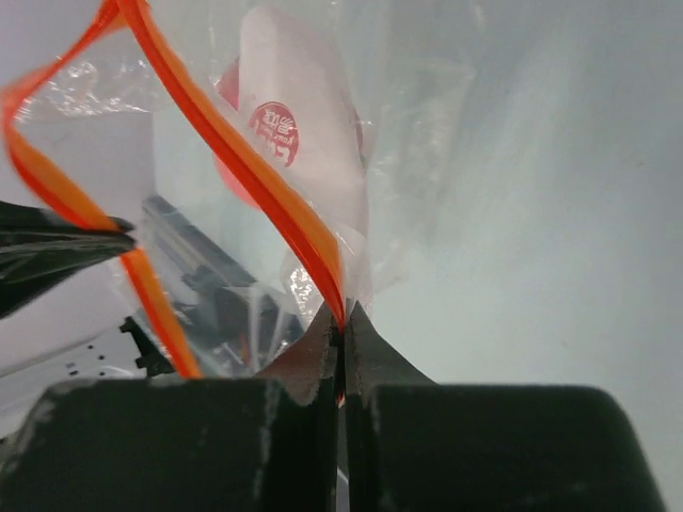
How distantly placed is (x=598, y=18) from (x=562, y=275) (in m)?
0.15

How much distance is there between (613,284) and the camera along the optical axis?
0.26 meters

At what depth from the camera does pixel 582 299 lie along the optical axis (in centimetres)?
27.1

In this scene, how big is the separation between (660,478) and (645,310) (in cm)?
11.4

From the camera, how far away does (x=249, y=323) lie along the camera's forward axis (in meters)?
0.56

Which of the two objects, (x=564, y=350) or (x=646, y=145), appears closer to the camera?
(x=646, y=145)

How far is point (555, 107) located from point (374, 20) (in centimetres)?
16.0

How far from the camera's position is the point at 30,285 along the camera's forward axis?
197 mm

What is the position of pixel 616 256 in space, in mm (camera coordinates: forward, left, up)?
(251, -164, 1)

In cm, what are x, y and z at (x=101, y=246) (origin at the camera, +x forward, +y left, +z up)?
(19.2, 11.3, 0.6)

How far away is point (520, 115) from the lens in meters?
0.27

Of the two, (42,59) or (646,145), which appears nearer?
(646,145)

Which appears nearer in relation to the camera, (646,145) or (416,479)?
(416,479)

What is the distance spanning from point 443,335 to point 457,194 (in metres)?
0.12

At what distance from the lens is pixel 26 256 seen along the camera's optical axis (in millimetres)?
180

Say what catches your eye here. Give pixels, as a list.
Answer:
- strip (256, 171)

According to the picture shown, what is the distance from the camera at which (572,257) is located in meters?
0.27

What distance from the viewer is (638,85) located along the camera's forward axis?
223 mm
